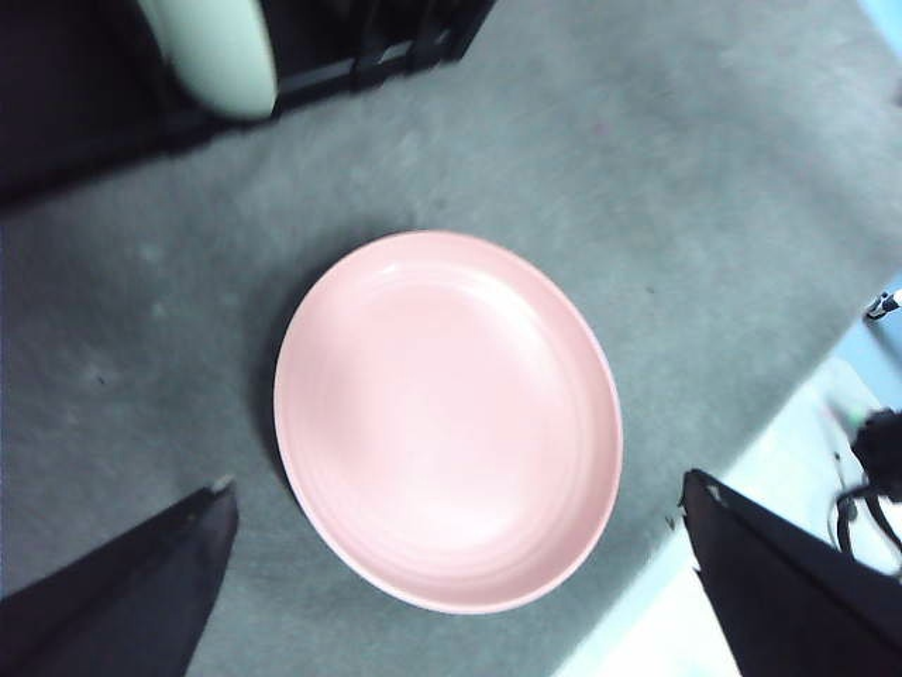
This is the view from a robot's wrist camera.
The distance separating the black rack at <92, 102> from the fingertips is 329 millimeters.
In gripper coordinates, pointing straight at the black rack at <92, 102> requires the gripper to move up.
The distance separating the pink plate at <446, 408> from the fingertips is 239 millimeters.
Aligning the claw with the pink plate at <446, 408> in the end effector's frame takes 10 millimeters left and 92 millimeters down.
